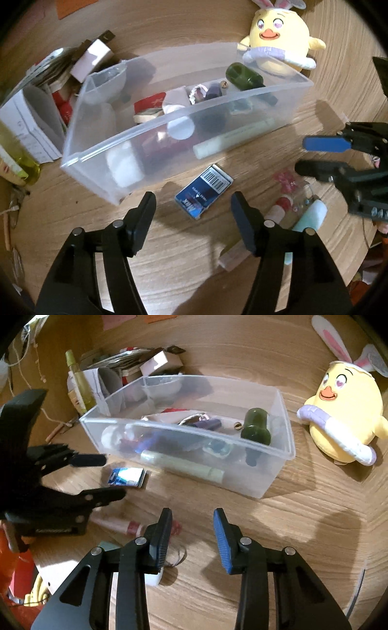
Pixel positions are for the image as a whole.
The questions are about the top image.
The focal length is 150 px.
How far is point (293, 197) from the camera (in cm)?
12.3
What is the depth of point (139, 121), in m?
0.152
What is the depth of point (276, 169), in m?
0.143
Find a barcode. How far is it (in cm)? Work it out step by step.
Position in the image: (215, 179)
Endpoints: (205, 171), (225, 189)
Apparent size = sqrt((225 - 205)^2 + (189 - 171)^2) = 27 px
Physical size: about 2.6 cm
Distance = focal length * physical size / apparent size = 150 * 2.6 / 27 = 14.4 cm
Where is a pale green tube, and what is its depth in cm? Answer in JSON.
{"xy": [233, 140], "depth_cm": 14.7}
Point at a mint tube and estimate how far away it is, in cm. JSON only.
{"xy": [310, 216], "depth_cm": 9.7}
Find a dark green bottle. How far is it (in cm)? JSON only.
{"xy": [242, 75], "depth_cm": 19.4}
